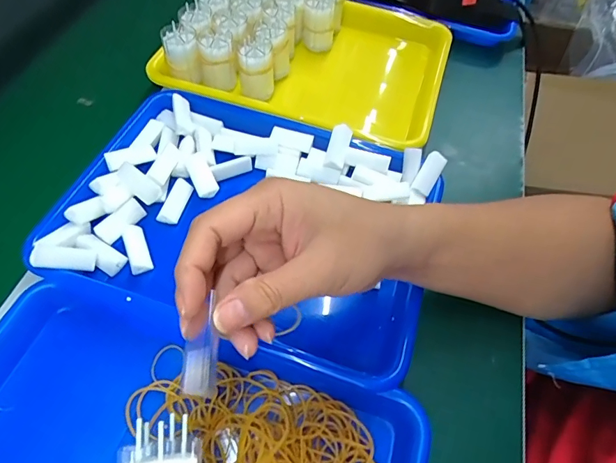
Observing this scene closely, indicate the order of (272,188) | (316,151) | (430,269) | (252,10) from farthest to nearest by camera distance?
(252,10)
(316,151)
(430,269)
(272,188)

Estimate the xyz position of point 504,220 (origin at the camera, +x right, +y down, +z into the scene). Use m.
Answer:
(0.149, -0.008, 0.322)

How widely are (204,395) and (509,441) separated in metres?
0.254

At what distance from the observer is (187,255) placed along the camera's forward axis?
8.92 inches

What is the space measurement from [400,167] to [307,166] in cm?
9.7

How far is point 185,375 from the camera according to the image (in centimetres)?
32.4

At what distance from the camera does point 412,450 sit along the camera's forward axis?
0.308m

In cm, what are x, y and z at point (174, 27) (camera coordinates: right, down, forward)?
(-14.6, -22.4, 46.5)

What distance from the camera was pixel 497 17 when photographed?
598mm

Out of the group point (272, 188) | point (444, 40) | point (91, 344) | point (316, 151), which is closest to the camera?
point (272, 188)

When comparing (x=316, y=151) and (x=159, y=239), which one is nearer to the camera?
(x=159, y=239)

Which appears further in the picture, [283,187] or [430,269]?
[430,269]

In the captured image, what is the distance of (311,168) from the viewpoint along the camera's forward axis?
17.45 inches

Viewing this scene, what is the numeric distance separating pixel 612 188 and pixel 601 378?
2.030ft

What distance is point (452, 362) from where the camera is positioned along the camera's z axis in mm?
365

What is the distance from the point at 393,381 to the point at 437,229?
0.396 ft

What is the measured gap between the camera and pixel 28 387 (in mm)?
322

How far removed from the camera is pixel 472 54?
22.97 inches

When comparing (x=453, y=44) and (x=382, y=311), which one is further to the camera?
(x=453, y=44)

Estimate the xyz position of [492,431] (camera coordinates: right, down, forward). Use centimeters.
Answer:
(15.5, 16.8, 35.6)

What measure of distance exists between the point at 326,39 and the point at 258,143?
200mm

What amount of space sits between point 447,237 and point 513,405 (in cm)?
17.2

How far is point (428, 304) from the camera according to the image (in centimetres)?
37.6
